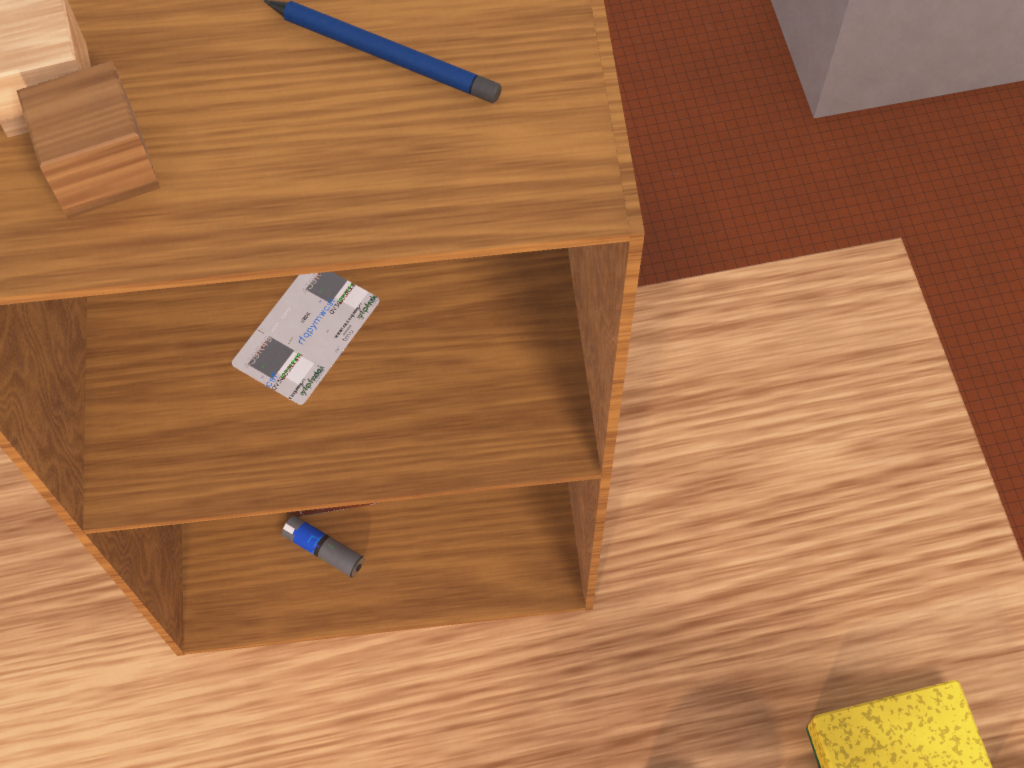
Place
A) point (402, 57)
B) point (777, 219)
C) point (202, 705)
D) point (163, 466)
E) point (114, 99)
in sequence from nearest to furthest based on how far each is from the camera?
point (114, 99) < point (402, 57) < point (163, 466) < point (202, 705) < point (777, 219)

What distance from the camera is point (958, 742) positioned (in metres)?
1.018

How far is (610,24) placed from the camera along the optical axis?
2258 mm

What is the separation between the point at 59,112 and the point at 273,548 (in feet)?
1.906

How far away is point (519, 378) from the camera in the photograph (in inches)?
34.46

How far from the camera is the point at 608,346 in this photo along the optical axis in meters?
0.735

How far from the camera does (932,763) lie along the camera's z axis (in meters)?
1.012

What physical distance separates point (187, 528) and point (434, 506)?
0.633 feet

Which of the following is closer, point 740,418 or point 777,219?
point 740,418

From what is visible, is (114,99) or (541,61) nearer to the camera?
(114,99)

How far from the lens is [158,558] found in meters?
1.028

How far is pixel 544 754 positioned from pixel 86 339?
443 mm

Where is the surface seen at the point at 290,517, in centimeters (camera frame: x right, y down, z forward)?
(-17.3, 10.4, 112.5)

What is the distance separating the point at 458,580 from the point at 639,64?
51.79 inches

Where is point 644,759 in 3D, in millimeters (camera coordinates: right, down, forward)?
(96, 273, 1048)

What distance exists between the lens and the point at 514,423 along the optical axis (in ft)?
2.830

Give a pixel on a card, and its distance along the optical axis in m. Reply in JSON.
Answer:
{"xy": [305, 334], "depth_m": 0.889}

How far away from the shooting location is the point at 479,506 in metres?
1.128

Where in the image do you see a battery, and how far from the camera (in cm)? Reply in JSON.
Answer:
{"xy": [323, 546], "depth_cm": 109.6}
